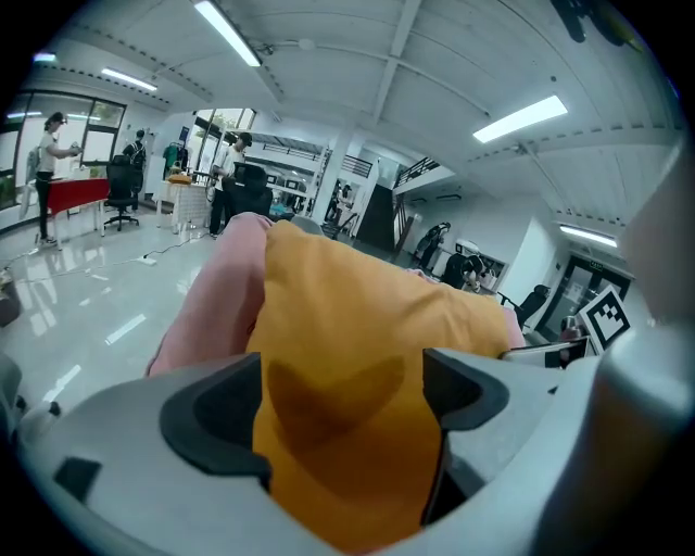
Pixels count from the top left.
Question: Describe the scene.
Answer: A gripper is up close to an orange-yellow, cushion-like fabric item, with something pink behind it. Beyond is a bright, white room with a shiny floor, where several people stand near tables and black office chairs. Long lights run across the ceiling, and there are large windows on the left.

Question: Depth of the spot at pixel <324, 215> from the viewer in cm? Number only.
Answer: 299.9

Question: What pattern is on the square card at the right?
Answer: It has a blocky black and white pattern, like a fiducial marker.

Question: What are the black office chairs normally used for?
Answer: Sitting at a desk

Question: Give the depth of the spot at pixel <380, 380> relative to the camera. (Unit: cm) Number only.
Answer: 11.0

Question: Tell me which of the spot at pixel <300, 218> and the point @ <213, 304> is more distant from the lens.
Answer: spot at pixel <300, 218>

